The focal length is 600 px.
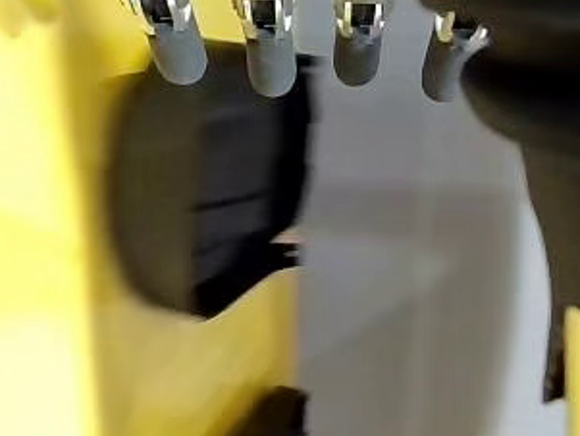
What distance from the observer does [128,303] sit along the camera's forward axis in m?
0.31

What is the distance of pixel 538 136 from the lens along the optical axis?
0.06 m

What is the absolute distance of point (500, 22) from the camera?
0.06 m

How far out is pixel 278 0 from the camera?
0.551 ft

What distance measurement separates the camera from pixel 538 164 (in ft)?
0.21

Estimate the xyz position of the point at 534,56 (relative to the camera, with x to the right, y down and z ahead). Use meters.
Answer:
(0.025, -0.016, 0.061)

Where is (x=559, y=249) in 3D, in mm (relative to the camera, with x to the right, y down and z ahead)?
(31, 4, 68)

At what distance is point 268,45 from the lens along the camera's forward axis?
0.601 ft

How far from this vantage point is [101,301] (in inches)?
11.37

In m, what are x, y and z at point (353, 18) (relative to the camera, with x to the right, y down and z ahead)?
(0.018, -0.055, 0.169)

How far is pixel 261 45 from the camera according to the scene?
18.3cm

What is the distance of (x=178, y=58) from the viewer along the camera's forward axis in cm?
17.3
